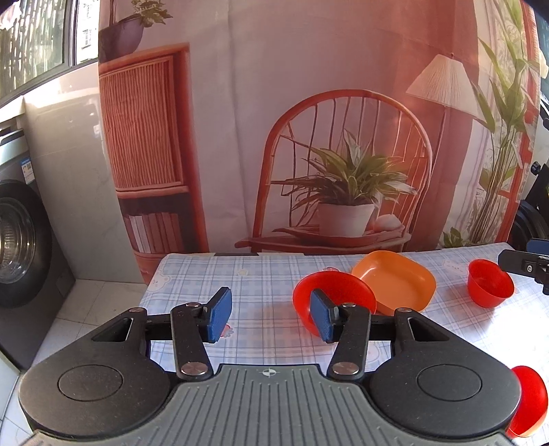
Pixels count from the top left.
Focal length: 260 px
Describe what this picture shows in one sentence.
A black robot gripper faces a table with a checked cover, red bowls and an orange plate, in front of a wall picturing a chair and plants, with a front-loading machine at the left.
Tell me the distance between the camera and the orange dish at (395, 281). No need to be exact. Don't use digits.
Four hundred three millimetres.
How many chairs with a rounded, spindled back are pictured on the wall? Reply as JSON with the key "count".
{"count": 1}
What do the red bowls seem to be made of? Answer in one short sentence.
They seem to be made of plastic.
